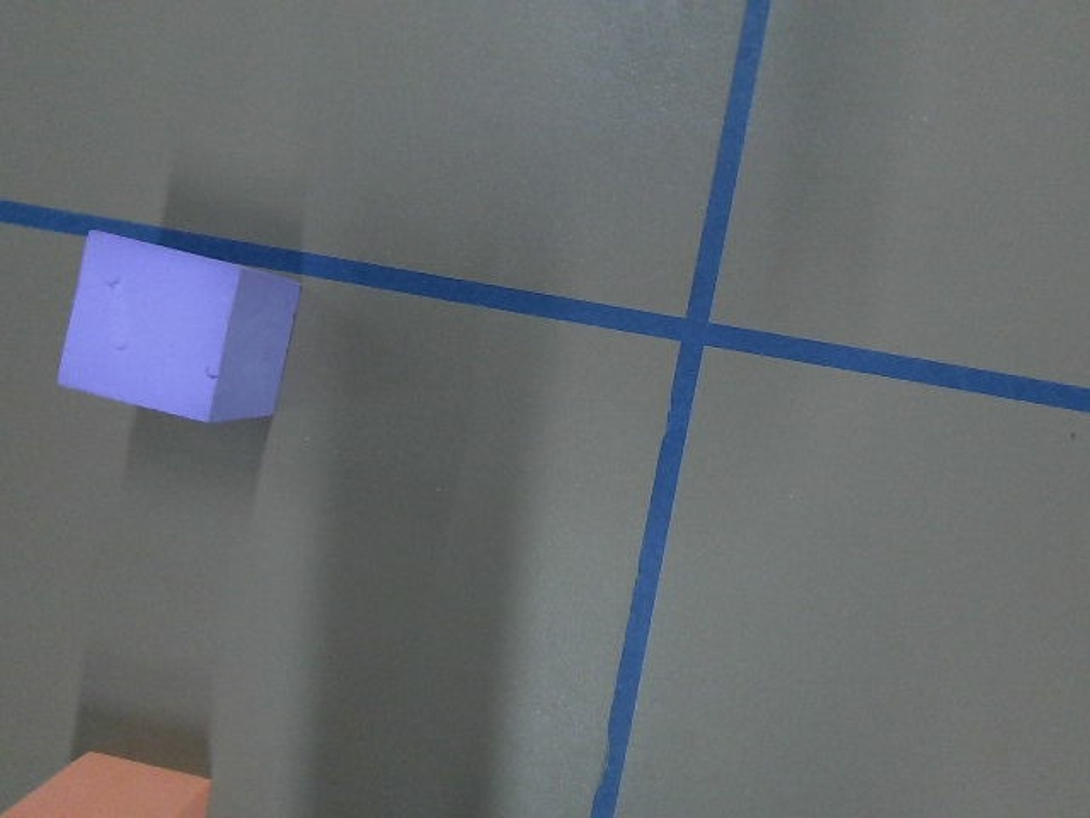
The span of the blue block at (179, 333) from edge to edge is 5.9 cm.
